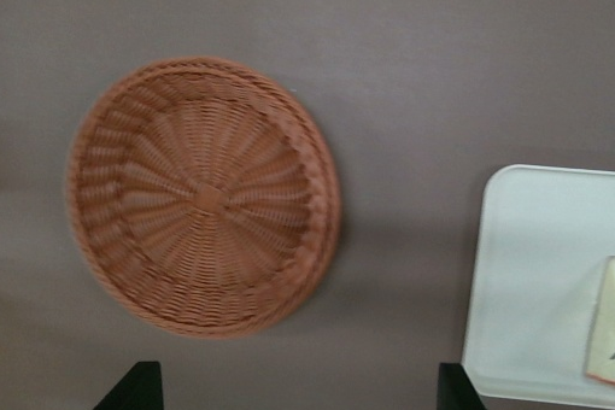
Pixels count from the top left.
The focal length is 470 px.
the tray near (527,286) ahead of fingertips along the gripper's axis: 34.3 cm
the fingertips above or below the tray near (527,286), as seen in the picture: Below
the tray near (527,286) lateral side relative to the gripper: Right
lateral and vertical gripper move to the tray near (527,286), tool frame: Right: 22.3 cm, down: 8.1 cm
